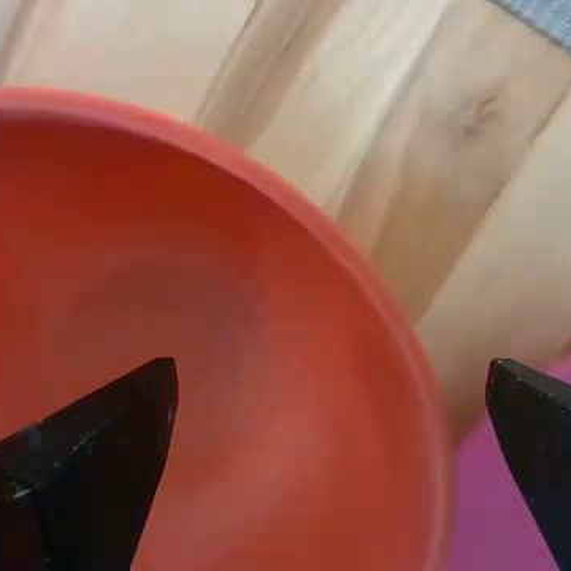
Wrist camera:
Tell me how much farther the gripper must advance to line up with the red bowl at <76, 318>.
=> For the fingertips to be even with the red bowl at <76, 318>, the arm must advance 4.2 cm.
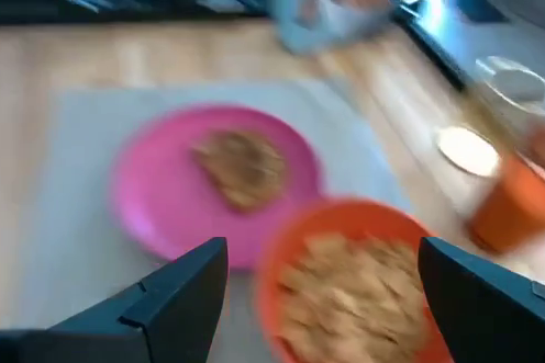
Tell me how much farther the gripper must advance to line up with the bowl at <355, 296>.
=> For the fingertips to be even with the bowl at <355, 296>, the arm must advance 12.9 cm.
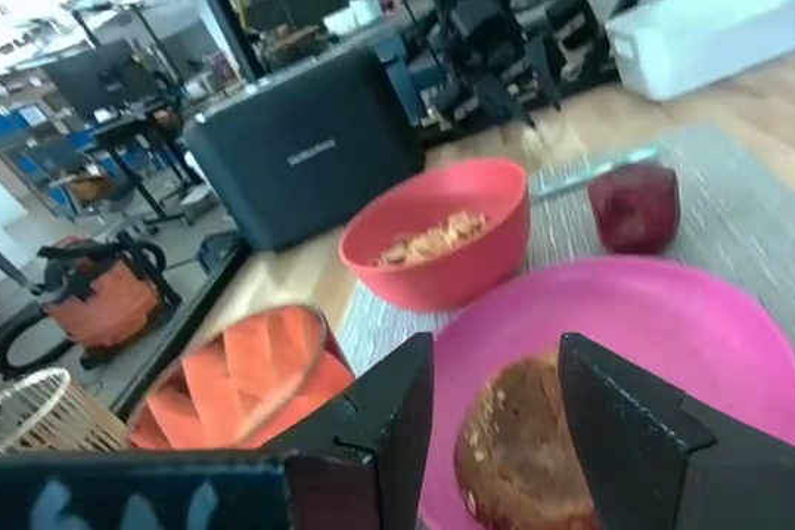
Tell me how much farther the gripper must advance to line up with the toast at <524, 442>.
=> For the fingertips to be even with the toast at <524, 442>, the arm must advance 9.0 cm.
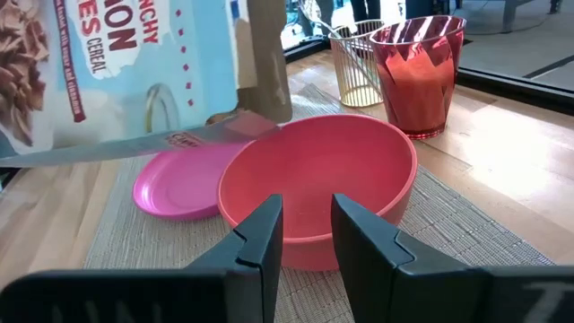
Tell me how much farther the gripper must advance to line up with the bowl at <318, 185>.
=> For the fingertips to be even with the bowl at <318, 185>, the arm must advance 17.0 cm.
